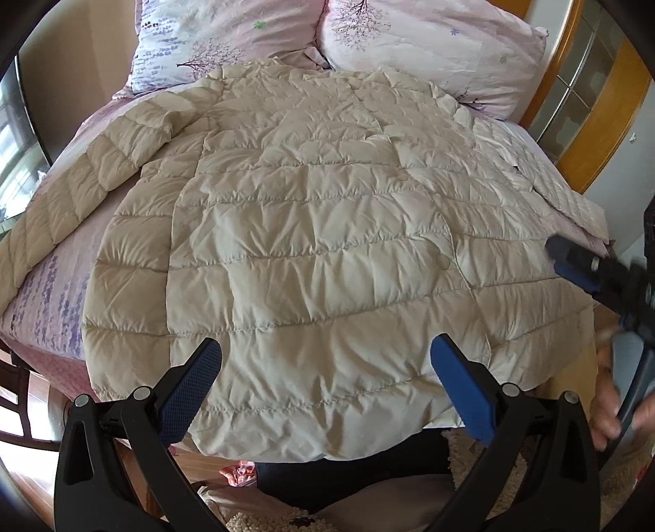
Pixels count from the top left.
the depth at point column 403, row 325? 13.2 centimetres.
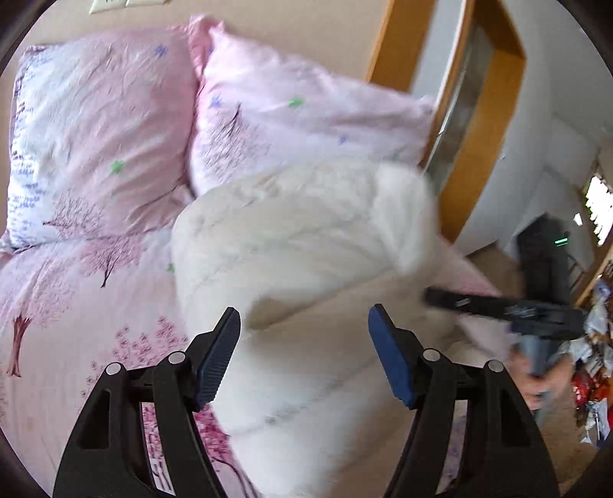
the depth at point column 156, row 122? 26.4 centimetres.
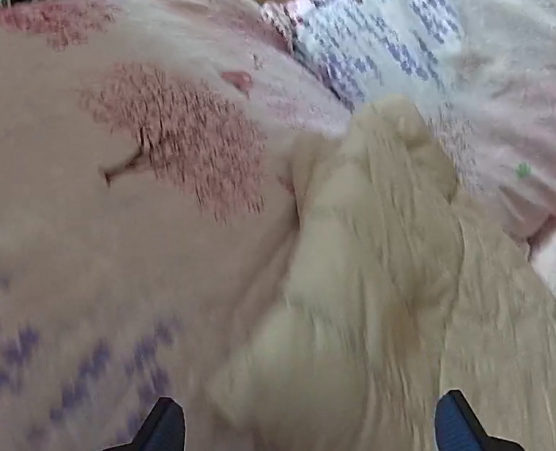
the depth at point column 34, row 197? 15.0 centimetres.
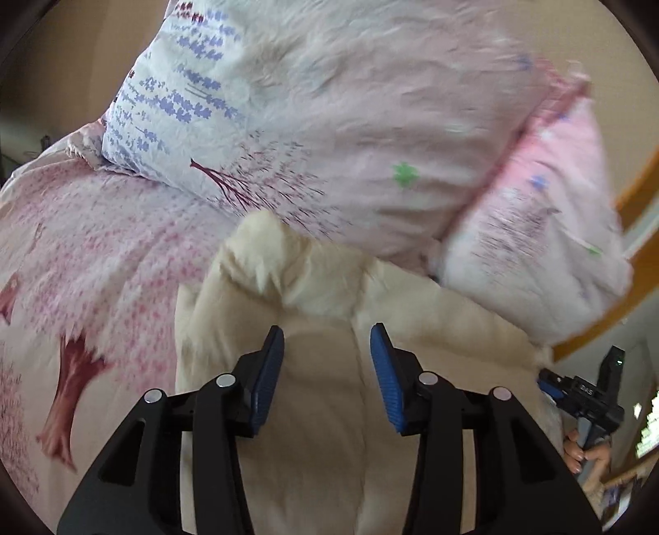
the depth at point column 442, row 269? 29.4 centimetres.
